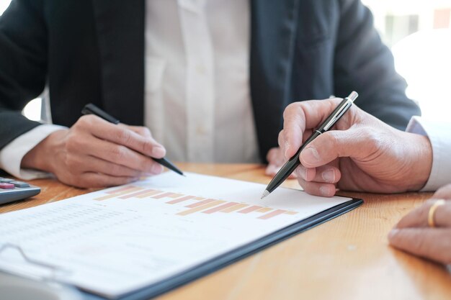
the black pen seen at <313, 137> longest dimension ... 13.2 cm.
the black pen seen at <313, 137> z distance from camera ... 66.1 cm.
